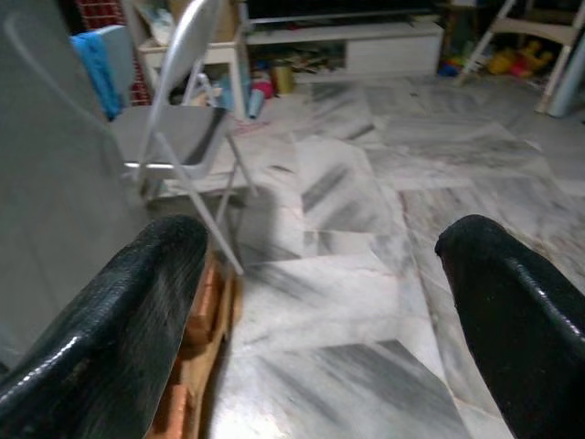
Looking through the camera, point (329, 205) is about 135.9 centimetres away.
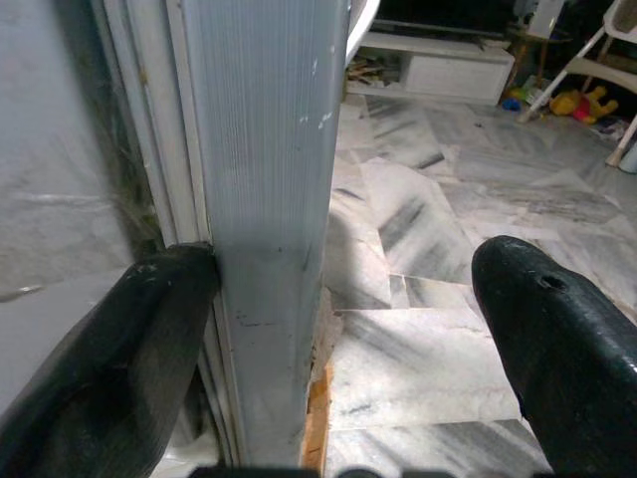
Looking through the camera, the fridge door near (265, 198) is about 8.9 centimetres away.
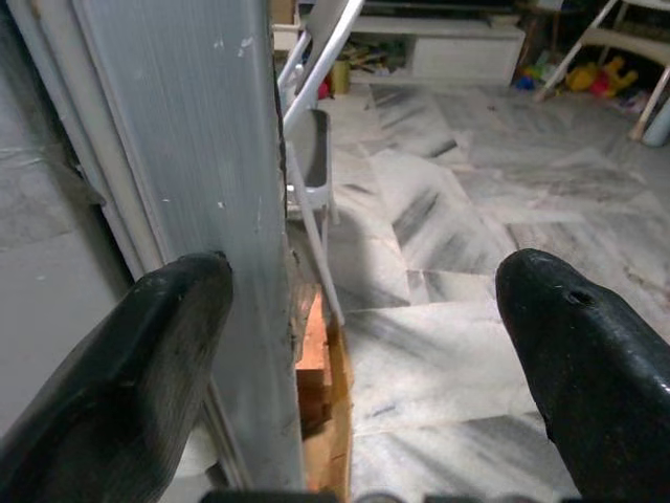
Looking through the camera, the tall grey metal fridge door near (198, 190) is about 10.1 centimetres away.
